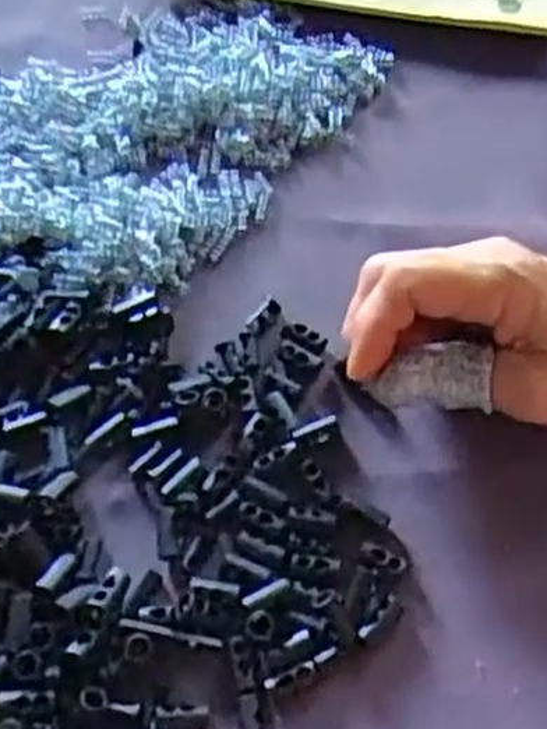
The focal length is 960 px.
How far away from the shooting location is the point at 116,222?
0.411 metres

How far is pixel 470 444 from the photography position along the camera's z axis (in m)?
0.364

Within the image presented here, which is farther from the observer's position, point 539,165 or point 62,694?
point 539,165

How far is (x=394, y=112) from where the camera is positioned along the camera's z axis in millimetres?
444

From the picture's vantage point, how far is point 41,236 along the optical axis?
0.417m

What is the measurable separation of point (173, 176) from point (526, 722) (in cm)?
26.3

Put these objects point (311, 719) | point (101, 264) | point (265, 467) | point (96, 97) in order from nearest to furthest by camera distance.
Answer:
point (311, 719) → point (265, 467) → point (101, 264) → point (96, 97)

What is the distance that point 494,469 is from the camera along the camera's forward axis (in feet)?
1.177

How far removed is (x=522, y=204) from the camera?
0.412 meters

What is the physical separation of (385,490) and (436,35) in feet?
0.741

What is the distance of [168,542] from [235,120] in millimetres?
192

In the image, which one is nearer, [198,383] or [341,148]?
[198,383]

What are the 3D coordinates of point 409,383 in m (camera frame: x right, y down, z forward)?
(0.049, 0.007, 0.340)

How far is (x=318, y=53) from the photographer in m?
0.449

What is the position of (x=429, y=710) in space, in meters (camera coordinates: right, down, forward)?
(0.054, 0.118, 0.332)

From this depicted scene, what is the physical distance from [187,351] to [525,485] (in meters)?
0.143

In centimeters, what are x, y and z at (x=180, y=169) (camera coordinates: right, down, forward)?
(-4.1, -8.7, 43.0)

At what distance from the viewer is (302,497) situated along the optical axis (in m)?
0.360

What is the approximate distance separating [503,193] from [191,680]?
23.7 cm

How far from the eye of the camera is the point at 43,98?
44.5cm

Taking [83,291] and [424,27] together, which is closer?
[83,291]

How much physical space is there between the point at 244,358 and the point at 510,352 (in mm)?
109

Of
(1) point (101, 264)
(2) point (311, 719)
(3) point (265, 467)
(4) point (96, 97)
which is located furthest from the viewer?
(4) point (96, 97)
